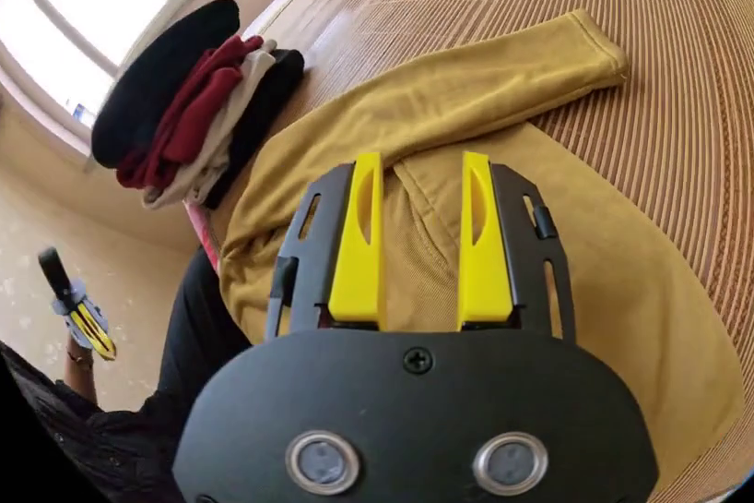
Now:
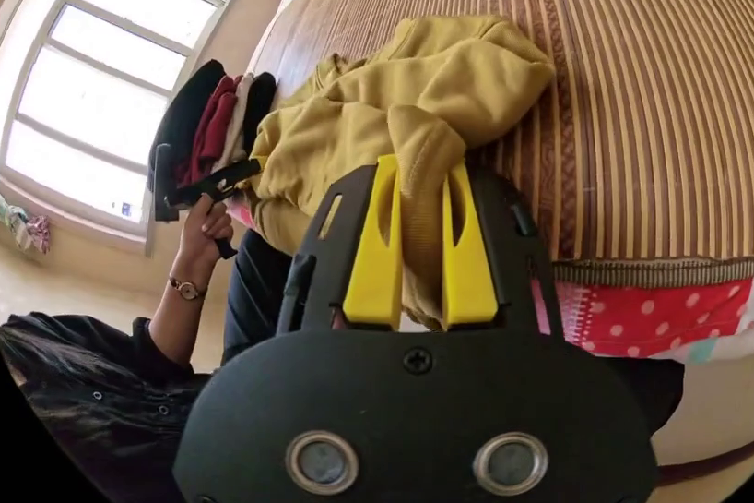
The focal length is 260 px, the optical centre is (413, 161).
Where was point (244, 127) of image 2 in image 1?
[239, 125]
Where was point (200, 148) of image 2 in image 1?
[166, 138]
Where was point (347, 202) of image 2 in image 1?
moved
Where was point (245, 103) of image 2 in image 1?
[252, 92]
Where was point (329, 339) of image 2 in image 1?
on the gripper
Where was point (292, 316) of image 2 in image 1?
on the gripper
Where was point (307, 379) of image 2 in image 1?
on the gripper
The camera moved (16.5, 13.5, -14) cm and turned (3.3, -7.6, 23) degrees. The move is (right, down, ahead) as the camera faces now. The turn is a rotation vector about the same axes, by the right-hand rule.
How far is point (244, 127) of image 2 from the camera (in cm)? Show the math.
In image 1: (239, 125)
Lens distortion: too large to triangulate
Estimated depth ≈ 49.8 cm
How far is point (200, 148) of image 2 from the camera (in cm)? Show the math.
In image 1: (166, 138)
Lens distortion: too large to triangulate
Estimated depth ≈ 43.7 cm
